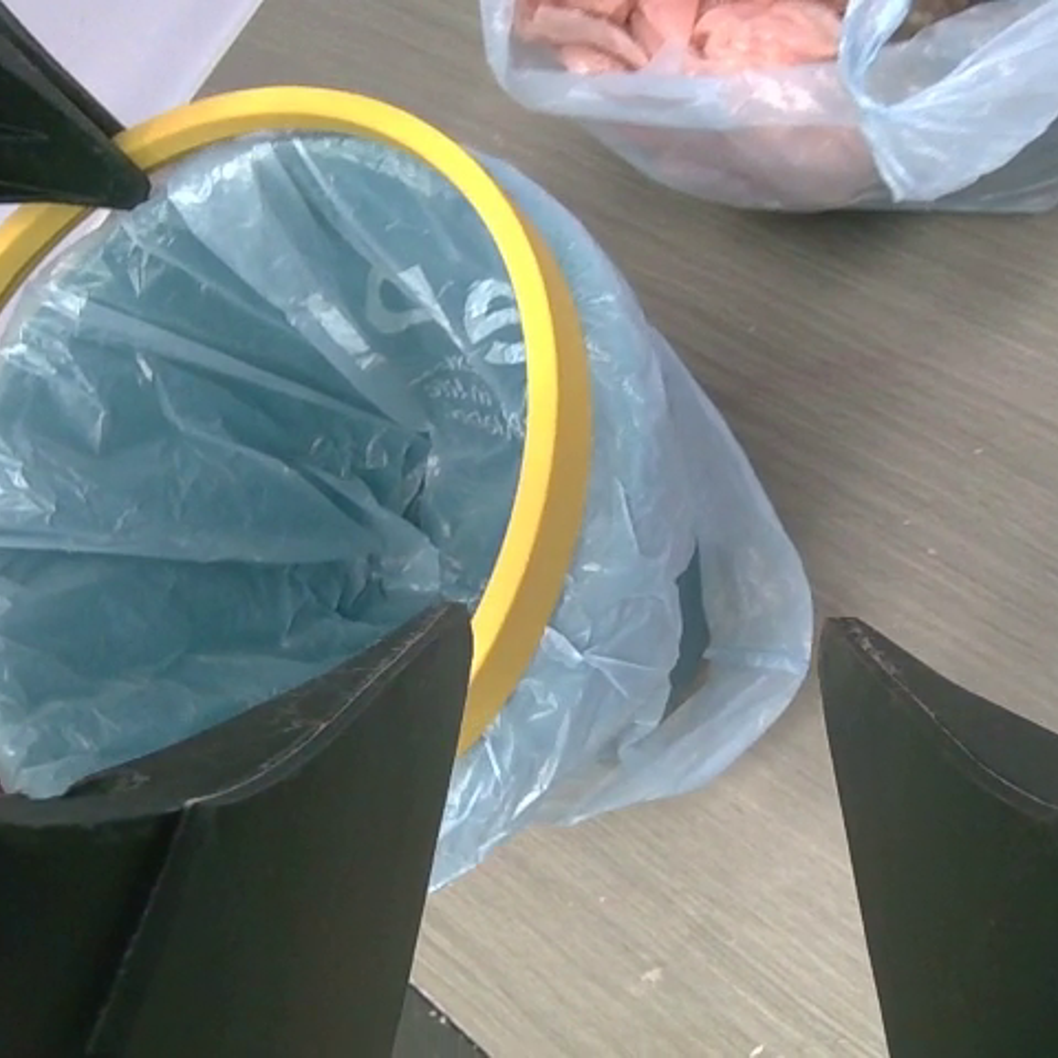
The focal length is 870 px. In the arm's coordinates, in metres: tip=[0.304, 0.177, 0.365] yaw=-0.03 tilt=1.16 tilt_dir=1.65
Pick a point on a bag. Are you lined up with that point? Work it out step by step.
Bag: at (214, 441)
Going straight down, the gripper lands at: (772, 709)
Error right in the image ≈ -0.224 m
Error up in the image ≈ 0.106 m
Image right, in the arm's axes = (cos(yaw), sin(yaw)) = (cos(-0.03), sin(-0.03)) = (1.000, -0.030)
Image up, in the arm's axes = (-sin(yaw), cos(yaw)) = (0.030, 1.000)
Move = error right × image right + error up × image up = -0.224 × (1.000, -0.030) + 0.106 × (0.030, 1.000) = (-0.221, 0.113) m
Target = tip + move = (0.304, 0.177) + (-0.221, 0.113) = (0.083, 0.290) m
Distance to move = √((-0.221)² + 0.113²) = 0.248 m
Lined up (within 0.02 m)? 0.248 ≥ 0.02, so no
